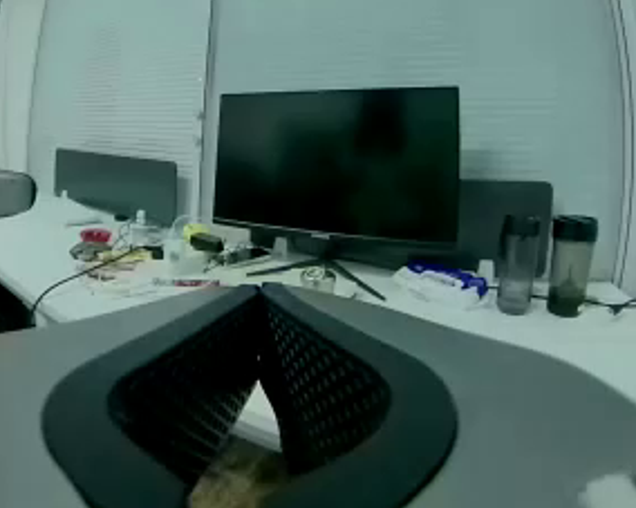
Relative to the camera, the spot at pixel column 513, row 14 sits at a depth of 26 inches.
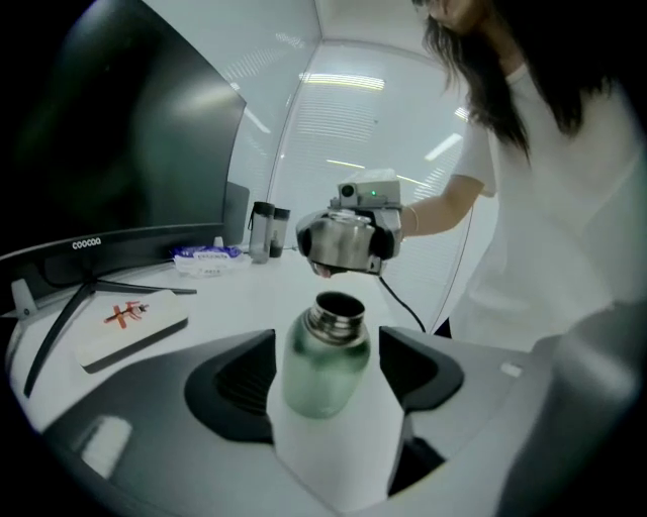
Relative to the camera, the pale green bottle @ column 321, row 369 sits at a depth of 3 inches.
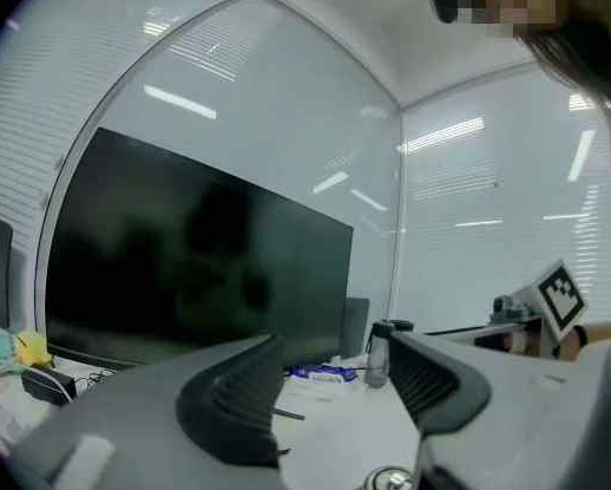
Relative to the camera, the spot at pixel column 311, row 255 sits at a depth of 16 inches.
